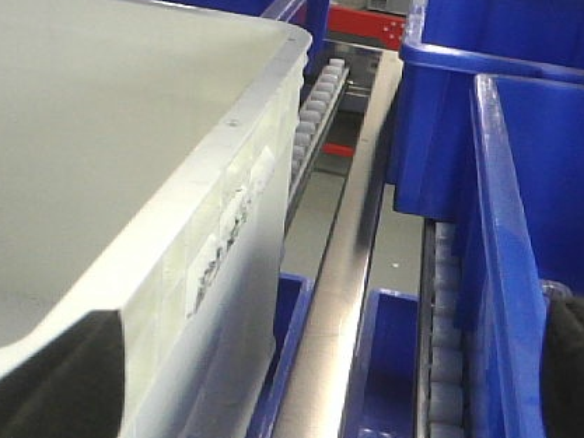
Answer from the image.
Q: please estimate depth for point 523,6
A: 998 millimetres
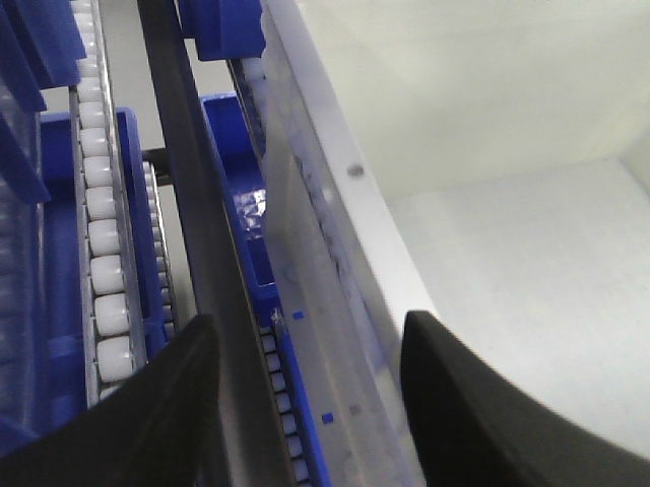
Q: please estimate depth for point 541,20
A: 335 millimetres
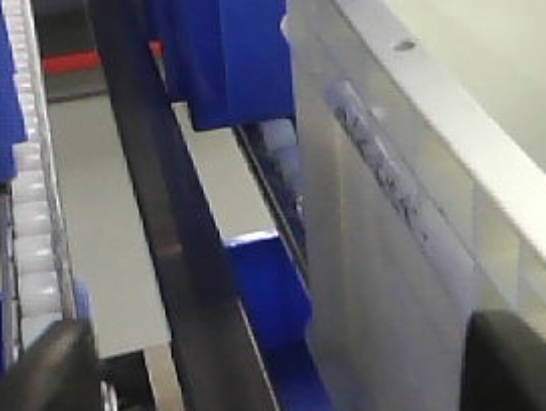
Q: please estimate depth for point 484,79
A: 442 millimetres
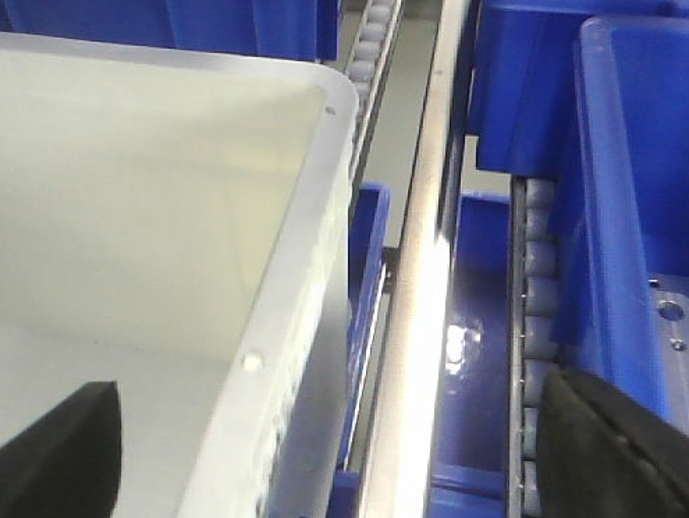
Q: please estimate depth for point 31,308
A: 449 millimetres
